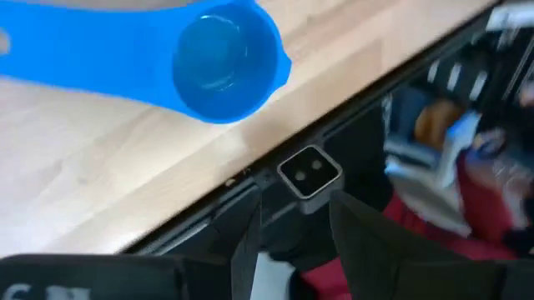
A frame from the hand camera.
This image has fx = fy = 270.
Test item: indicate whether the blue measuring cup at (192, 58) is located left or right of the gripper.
left

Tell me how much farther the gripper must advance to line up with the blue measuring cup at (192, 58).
7 cm

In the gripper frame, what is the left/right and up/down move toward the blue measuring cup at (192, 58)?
left: 5 cm, then up: 5 cm

